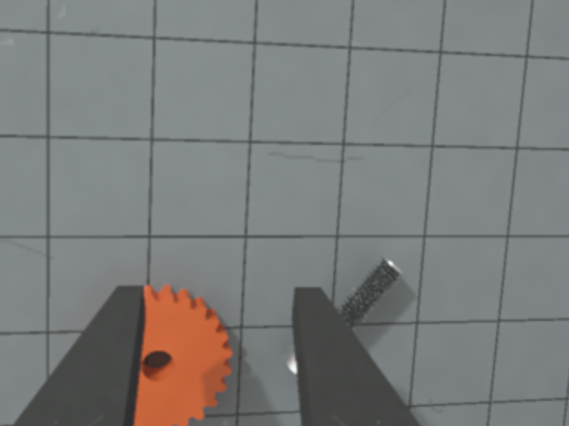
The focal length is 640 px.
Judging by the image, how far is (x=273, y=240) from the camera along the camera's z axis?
173 millimetres

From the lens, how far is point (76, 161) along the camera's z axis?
0.156m

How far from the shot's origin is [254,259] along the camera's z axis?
0.173 metres

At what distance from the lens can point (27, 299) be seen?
6.33 inches

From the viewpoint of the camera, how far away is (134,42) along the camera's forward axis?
0.501 feet

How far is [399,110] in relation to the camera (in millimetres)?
173

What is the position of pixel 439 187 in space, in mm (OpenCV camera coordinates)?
(43, -7, 181)

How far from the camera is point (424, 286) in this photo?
18.7 cm

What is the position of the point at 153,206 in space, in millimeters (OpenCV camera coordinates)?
(-34, -2, 163)

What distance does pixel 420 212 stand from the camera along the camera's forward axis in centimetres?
18.2

